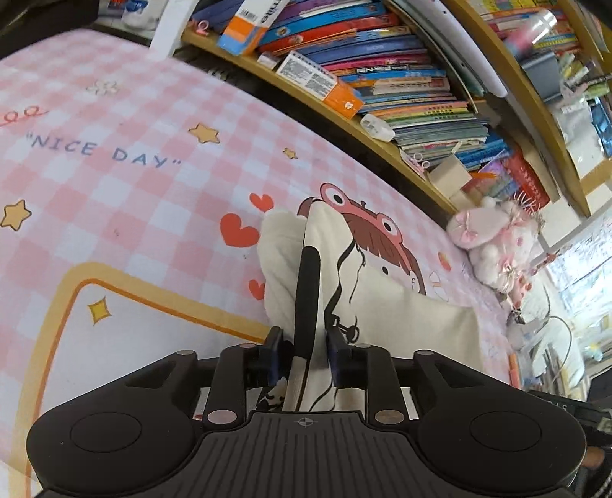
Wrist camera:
Q1. Okay, the point at (283, 203) versus the point at (196, 244): which one's closer to the camera?
A1. The point at (196, 244).

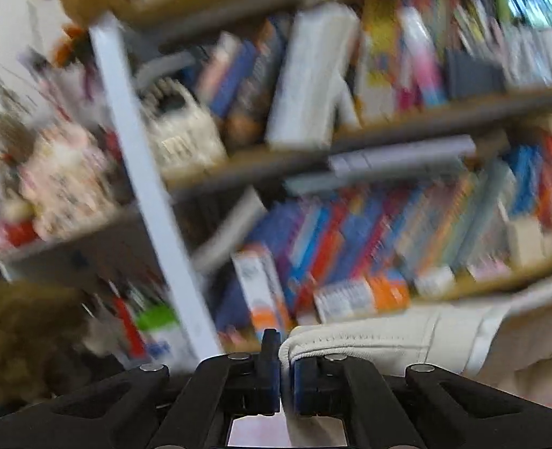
Q2. Okay, the point at (375, 125) versus the point at (398, 220): which one's closer to the camera?
A2. The point at (375, 125).

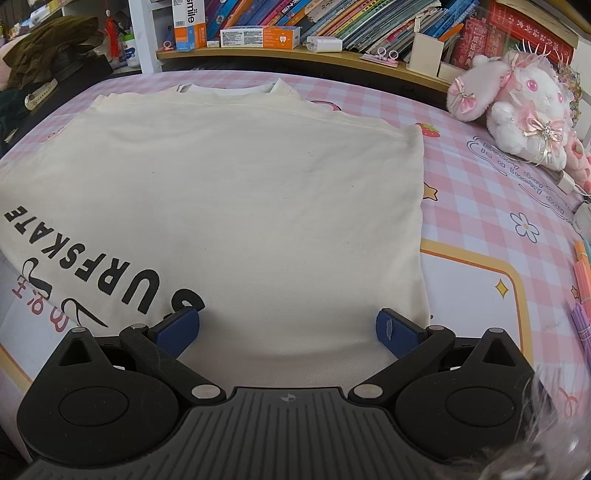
Q3. Okay, the point at (499, 360) versus the point at (486, 238): which one's closer to the camera?
A3. The point at (499, 360).

